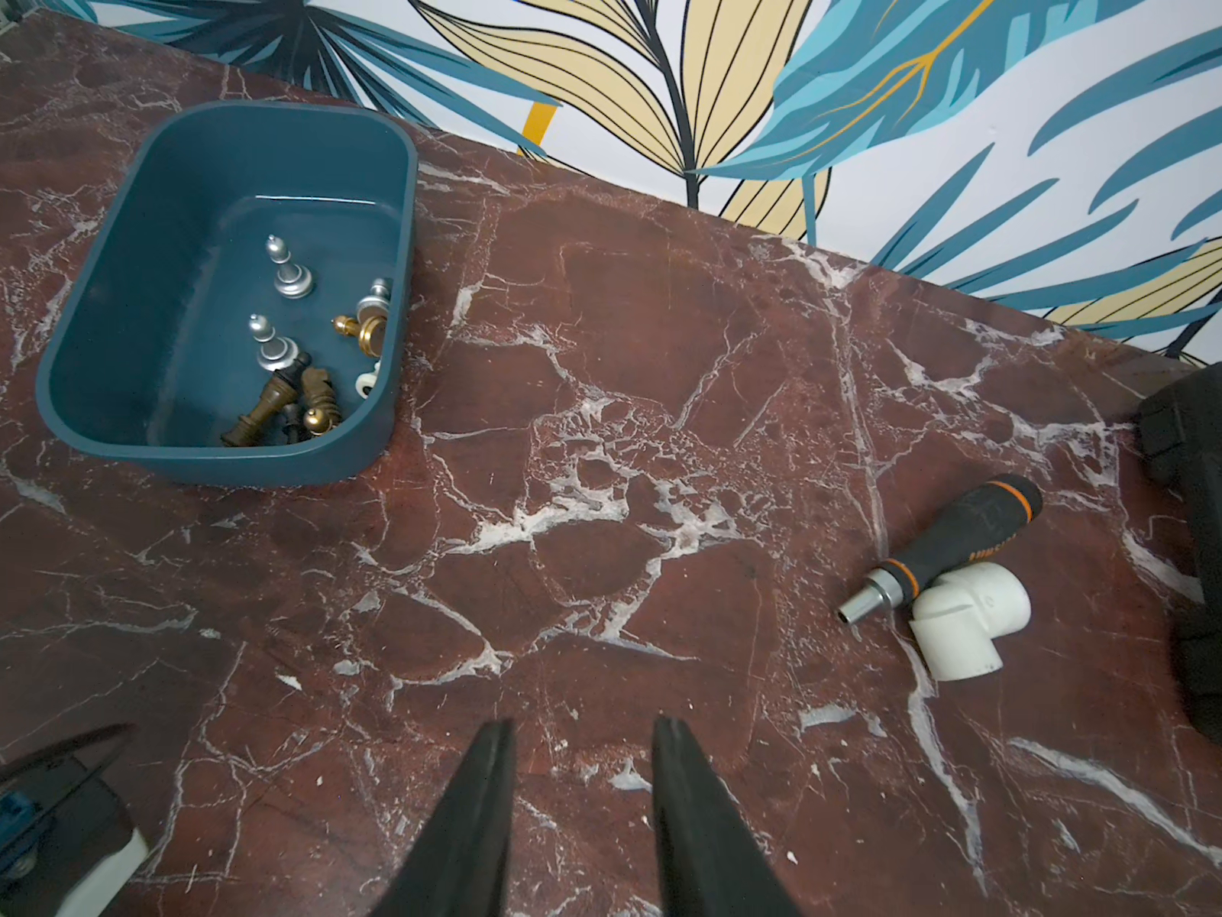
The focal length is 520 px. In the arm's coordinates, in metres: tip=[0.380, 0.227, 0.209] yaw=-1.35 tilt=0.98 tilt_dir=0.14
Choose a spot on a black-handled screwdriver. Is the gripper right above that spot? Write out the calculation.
Black-handled screwdriver: at (963, 533)
Going straight down, the gripper lands at: (537, 757)
Error right in the picture ≈ 0.251 m
Error up in the picture ≈ 0.113 m
Picture right, in the arm's axes = (cos(yaw), sin(yaw)) = (cos(-1.35), sin(-1.35)) = (0.219, -0.976)
Picture up, in the arm's axes = (-sin(yaw), cos(yaw)) = (0.976, 0.219)
Move = error right × picture right + error up × picture up = 0.251 × (0.219, -0.976) + 0.113 × (0.976, 0.219) = (0.165, -0.220) m
New position = tip + move = (0.380, 0.227) + (0.165, -0.220) = (0.545, 0.007) m
Length of the move = √(0.165² + (-0.220)²) = 0.275 m
Lined up (within 0.02 m)? 0.275 ≥ 0.02, so no
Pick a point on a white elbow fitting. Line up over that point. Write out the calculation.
White elbow fitting: at (972, 623)
Going straight down, the gripper lands at: (537, 757)
Error right in the picture ≈ 0.234 m
Error up in the picture ≈ 0.062 m
Picture right, in the arm's axes = (cos(yaw), sin(yaw)) = (cos(-1.35), sin(-1.35)) = (0.219, -0.976)
Picture up, in the arm's axes = (-sin(yaw), cos(yaw)) = (0.976, 0.219)
Move = error right × picture right + error up × picture up = 0.234 × (0.219, -0.976) + 0.062 × (0.976, 0.219) = (0.112, -0.215) m
New position = tip + move = (0.380, 0.227) + (0.112, -0.215) = (0.492, 0.012) m
Length of the move = √(0.112² + (-0.215)²) = 0.242 m
Lined up before the move (within 0.02 m)? 0.242 ≥ 0.02, so no
